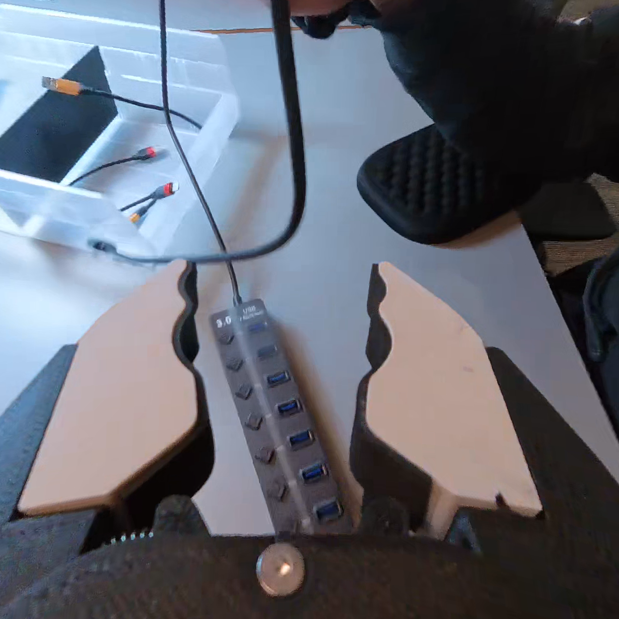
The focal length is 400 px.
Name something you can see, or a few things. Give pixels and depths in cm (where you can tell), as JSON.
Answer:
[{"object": "long grey multi-port USB hub", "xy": [274, 411], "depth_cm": 27.6}, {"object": "tray", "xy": [21, 104]}, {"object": "bench", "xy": [350, 135], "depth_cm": 45.2}]

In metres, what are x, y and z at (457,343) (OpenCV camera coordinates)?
(0.033, 0.007, 0.095)

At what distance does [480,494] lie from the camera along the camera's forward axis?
0.065 meters

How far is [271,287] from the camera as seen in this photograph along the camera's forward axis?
1.152 ft

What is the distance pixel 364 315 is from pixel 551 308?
156 mm

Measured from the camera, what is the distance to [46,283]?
0.344 metres

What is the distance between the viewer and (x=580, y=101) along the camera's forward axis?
1.047 feet

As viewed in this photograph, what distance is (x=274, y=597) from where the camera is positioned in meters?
0.049

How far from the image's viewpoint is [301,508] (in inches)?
9.94

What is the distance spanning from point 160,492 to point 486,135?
352mm

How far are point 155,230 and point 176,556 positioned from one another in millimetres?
304

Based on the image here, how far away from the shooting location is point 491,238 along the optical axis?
38.6cm

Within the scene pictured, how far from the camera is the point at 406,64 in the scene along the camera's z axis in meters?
0.266

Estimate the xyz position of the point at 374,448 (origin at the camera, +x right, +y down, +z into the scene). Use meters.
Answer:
(0.011, 0.024, 0.072)
